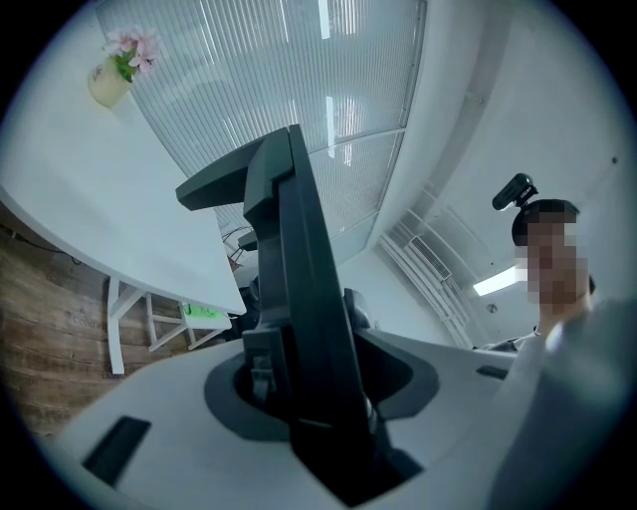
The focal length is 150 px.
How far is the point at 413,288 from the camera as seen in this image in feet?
9.04

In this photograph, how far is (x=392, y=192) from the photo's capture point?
66.35 inches

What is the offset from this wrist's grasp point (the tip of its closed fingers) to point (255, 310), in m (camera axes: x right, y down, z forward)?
(-0.461, 0.334, 0.876)

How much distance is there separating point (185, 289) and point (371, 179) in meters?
1.55

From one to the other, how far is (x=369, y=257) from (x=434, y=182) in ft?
5.92

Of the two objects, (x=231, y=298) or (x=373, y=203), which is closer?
(x=231, y=298)

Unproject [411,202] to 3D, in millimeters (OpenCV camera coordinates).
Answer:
(1636, -943, 2346)

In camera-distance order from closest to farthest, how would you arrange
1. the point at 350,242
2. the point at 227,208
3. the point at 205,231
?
the point at 205,231
the point at 227,208
the point at 350,242

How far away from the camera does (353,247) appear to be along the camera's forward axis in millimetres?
2476

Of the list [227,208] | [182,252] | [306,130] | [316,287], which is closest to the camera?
[316,287]

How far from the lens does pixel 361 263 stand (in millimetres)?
2924

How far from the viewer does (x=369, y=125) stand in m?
0.80

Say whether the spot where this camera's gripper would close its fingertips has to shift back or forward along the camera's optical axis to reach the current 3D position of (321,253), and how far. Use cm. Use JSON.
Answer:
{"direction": "back", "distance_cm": 3.3}

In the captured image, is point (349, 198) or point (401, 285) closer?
point (349, 198)

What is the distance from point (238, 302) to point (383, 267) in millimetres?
2940

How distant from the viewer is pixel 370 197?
154.6cm

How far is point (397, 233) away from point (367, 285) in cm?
126.8

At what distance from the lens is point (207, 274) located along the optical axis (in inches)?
14.37

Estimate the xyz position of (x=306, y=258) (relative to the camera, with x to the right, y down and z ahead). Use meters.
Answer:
(-0.007, 0.001, 0.077)

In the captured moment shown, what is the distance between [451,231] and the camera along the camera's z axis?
2.03 m

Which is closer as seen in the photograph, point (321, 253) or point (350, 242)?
point (321, 253)

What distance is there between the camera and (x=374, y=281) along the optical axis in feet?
9.18

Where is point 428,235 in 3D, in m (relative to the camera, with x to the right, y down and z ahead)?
(2.060, -0.382, 2.466)

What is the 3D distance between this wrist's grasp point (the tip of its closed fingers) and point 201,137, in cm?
80.6

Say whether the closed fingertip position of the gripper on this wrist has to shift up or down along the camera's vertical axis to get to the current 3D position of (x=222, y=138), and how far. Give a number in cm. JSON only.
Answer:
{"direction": "up", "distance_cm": 56.4}

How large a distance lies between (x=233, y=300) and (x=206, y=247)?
20.4 cm

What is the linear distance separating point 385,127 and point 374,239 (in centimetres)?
206.6
